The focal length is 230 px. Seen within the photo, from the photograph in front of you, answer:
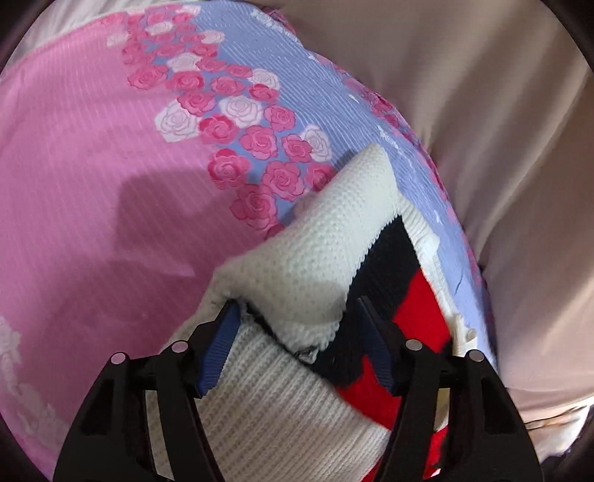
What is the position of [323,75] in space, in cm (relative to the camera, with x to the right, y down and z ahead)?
(3.7, -23.0, 25.4)

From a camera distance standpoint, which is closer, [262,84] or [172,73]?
[172,73]

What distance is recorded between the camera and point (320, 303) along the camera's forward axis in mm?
124

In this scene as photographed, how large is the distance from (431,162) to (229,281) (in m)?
0.428

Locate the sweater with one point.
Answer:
(308, 256)

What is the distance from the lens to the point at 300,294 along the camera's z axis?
11.7 cm

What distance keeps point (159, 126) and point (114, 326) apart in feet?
0.480

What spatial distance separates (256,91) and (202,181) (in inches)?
4.75

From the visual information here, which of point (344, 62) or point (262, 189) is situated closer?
point (262, 189)

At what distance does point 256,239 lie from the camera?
15.7 centimetres

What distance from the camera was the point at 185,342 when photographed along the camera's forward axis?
73mm

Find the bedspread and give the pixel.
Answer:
(93, 178)

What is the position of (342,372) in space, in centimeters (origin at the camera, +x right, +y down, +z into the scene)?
(3.1, 8.7, 13.2)

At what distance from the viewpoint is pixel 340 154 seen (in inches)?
8.78

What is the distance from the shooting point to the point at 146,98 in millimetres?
135

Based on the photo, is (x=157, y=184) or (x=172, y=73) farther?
(x=172, y=73)

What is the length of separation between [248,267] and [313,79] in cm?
26.0

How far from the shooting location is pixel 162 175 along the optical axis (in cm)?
13.3

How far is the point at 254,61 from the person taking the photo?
0.665 feet
